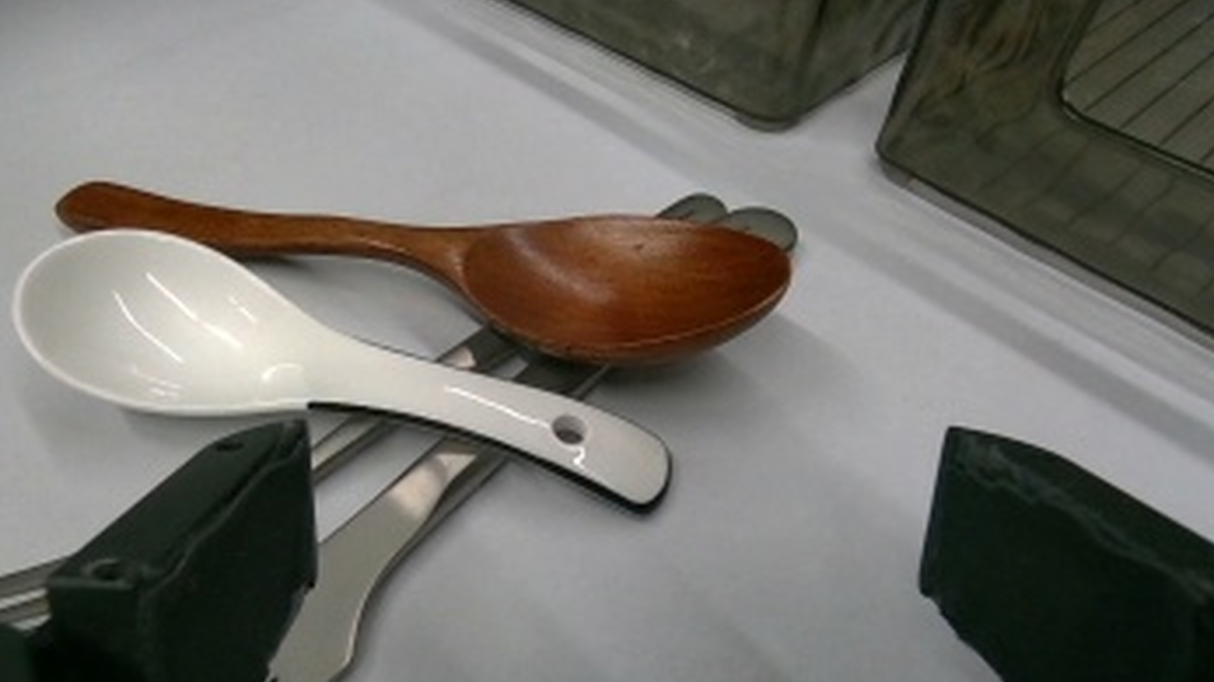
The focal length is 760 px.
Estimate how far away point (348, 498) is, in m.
0.145
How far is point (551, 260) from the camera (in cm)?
15.6
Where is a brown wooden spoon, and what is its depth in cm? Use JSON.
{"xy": [617, 288], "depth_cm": 14.9}
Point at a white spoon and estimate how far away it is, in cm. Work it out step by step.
Pixel: (152, 323)
Edges: (15, 294), (605, 413)
Apparent size = √((605 − 15)² + (413 − 294)²) = 602 px
True size ≈ 12.0 cm
Depth = focal length × true size ÷ apparent size = 760 × 12.0 ÷ 602 = 15.1 cm
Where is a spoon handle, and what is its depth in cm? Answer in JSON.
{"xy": [103, 204], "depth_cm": 19.5}
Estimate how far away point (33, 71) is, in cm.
25.5
